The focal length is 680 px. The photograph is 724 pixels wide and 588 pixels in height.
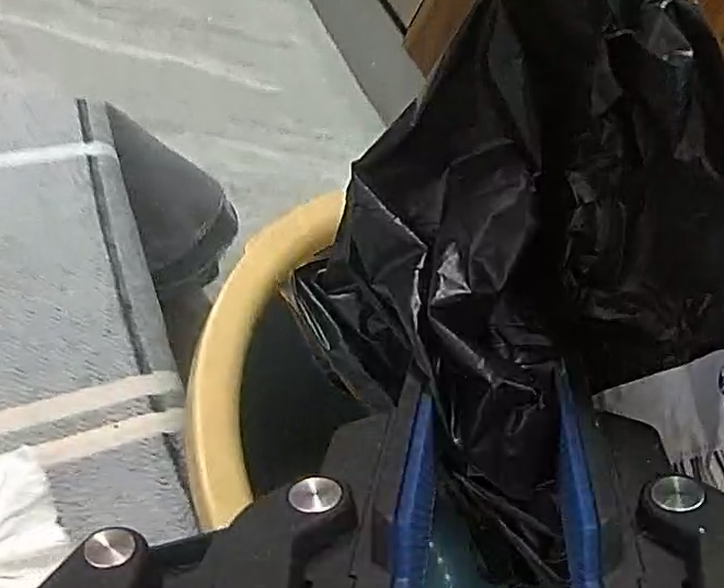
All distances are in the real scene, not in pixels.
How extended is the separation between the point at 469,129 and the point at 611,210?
0.027m

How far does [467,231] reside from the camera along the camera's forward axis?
0.106 m

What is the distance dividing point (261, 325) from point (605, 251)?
157mm

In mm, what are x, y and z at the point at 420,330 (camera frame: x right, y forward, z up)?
(9, 108, -6)

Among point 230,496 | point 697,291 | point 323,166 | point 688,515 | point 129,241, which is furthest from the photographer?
point 323,166

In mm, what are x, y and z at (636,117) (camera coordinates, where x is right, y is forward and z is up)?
(40, 91, 26)

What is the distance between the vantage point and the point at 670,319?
3.88 inches

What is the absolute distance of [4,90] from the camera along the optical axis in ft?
1.925

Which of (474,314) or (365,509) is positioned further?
(474,314)

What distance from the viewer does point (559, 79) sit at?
9.7 cm

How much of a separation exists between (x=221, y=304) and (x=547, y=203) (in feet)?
0.479

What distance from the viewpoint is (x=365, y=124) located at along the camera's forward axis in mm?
766

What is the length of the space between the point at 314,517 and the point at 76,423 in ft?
0.544

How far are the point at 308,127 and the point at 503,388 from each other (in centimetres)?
65.5

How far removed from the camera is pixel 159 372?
0.782ft

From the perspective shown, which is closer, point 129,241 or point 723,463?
point 723,463

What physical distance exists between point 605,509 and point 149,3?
32.57 inches

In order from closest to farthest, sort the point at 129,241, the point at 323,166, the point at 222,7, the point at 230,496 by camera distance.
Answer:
the point at 230,496, the point at 129,241, the point at 323,166, the point at 222,7

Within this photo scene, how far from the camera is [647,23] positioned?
8.2cm

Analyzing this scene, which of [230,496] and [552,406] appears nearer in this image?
[552,406]

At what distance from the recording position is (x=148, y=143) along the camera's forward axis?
34.5 cm

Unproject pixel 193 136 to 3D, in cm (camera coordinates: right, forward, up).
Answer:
(-17.3, 65.3, 15.2)

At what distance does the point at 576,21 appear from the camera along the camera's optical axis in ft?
0.295
